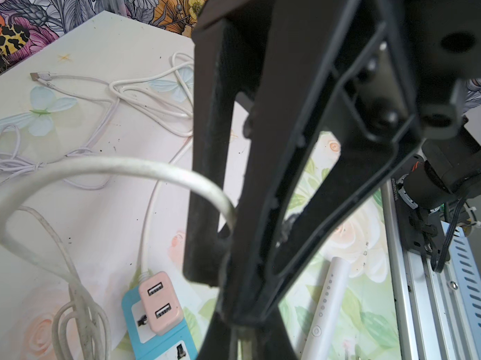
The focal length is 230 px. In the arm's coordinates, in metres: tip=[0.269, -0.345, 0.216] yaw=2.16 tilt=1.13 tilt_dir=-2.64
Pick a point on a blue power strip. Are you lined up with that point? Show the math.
Blue power strip: pixel (161, 351)
Where the gripper would land if lowered vertically: (248, 285)
Offset right in the picture ≈ -0.049 m
Offset up in the picture ≈ -0.023 m
Picture right, in the arm's axes = (cos(yaw), sin(yaw)) = (cos(2.16), sin(2.16)) = (-0.556, 0.831)
Picture up, in the arm's axes = (-sin(yaw), cos(yaw)) = (-0.831, -0.556)
Move = offset right × picture right + offset up × picture up = -0.049 × (-0.556, 0.831) + (-0.023) × (-0.831, -0.556) = (0.046, -0.028) m
New position = tip + move = (0.269, -0.345) + (0.046, -0.028) = (0.315, -0.373) m
Length of the move = √(0.046² + (-0.028)²) = 0.054 m
Lined up (within 0.02 m)? 0.054 ≥ 0.02, so no
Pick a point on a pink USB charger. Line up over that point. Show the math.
Pink USB charger: pixel (163, 311)
Where the gripper would land if lowered vertically: (248, 285)
Offset right in the picture ≈ -0.048 m
Offset up in the picture ≈ 0.003 m
Picture right, in the arm's axes = (cos(yaw), sin(yaw)) = (cos(2.16), sin(2.16)) = (-0.556, 0.831)
Picture up, in the arm's axes = (-sin(yaw), cos(yaw)) = (-0.831, -0.556)
Move = offset right × picture right + offset up × picture up = -0.048 × (-0.556, 0.831) + 0.003 × (-0.831, -0.556) = (0.024, -0.042) m
New position = tip + move = (0.269, -0.345) + (0.024, -0.042) = (0.293, -0.387) m
Length of the move = √(0.024² + (-0.042)²) = 0.048 m
Lined up to begin with (within 0.02 m)? 0.048 ≥ 0.02, so no
